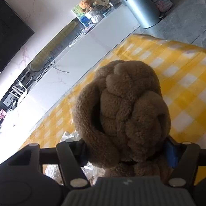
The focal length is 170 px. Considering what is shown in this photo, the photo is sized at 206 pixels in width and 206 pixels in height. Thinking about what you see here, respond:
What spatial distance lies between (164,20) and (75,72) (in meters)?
1.019

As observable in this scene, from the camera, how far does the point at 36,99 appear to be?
169.9cm

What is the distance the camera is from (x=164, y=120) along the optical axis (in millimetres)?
105

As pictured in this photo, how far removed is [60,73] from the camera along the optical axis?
5.403 feet

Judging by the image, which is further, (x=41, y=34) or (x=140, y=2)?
(x=41, y=34)

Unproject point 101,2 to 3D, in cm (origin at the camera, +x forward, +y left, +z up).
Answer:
(153.4, 4.4, 104.2)

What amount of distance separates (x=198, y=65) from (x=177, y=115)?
0.360 ft

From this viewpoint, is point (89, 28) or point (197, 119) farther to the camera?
point (89, 28)

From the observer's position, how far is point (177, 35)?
3.554 feet

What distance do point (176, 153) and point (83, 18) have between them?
1823mm

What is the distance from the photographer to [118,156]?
0.110 metres

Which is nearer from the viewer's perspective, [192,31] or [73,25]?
[192,31]

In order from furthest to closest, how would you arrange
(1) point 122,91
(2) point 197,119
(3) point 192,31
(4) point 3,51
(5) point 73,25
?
(5) point 73,25 > (4) point 3,51 > (3) point 192,31 > (2) point 197,119 > (1) point 122,91

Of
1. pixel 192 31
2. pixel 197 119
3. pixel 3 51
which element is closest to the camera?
pixel 197 119

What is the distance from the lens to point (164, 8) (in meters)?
1.410

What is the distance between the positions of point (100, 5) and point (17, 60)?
1.087 meters

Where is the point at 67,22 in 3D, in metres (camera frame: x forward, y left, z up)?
(1.645, 0.408, 0.861)

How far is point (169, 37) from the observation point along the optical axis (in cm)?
112.7

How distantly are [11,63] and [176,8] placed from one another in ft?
6.141

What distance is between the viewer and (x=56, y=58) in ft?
5.512

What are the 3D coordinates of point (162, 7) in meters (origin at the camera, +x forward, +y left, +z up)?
(1.408, -0.572, 0.960)

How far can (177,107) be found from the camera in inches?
9.87

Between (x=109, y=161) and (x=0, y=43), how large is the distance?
184.4 centimetres
